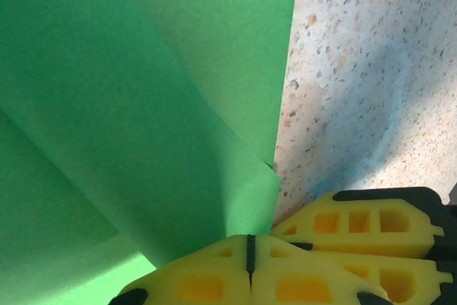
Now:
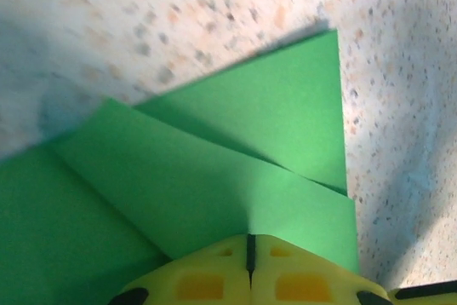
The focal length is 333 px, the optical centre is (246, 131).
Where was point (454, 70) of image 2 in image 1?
[414, 74]
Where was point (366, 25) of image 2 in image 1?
[322, 10]
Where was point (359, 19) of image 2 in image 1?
[315, 2]
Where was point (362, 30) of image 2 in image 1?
[317, 15]
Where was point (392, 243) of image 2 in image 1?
hidden
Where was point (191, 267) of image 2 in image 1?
on the gripper
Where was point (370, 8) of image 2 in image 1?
out of view
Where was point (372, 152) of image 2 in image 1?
[306, 147]
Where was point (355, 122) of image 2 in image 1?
[291, 114]
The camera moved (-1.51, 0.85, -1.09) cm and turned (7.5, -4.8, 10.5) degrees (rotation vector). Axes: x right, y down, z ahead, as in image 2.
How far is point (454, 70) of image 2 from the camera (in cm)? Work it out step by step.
Match in image 1: (414, 74)
Lens distortion: small
Corrected for the turn = (414, 74) rotated by (-7.5, 4.8, -10.5) degrees = (437, 84)
Disparity in x = 437 - 454 = -17 px
Pixels from centre = 437 - 246 = 191 px
Depth = (focal length * move right - pixels from centre * move ahead) / disparity = (333 * (-1.51) - 191 * (-1.09)) / (-17) = (-502.83 - (-208.19)) / (-17) = -294.64 / (-17) = 17.3 cm
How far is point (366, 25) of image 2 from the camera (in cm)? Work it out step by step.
Match in image 1: (322, 10)
Lens distortion: small
Corrected for the turn = (322, 10) rotated by (-7.5, 4.8, -10.5) degrees = (329, 41)
Disparity in x = 329 - 366 = -37 px
Pixels from centre = 329 - 246 = 83 px
Depth = (focal length * move right - pixels from centre * move ahead) / disparity = (333 * (-1.51) - 83 * (-1.09)) / (-37) = (-502.83 - (-90.47)) / (-37) = -412.36 / (-37) = 11.1 cm
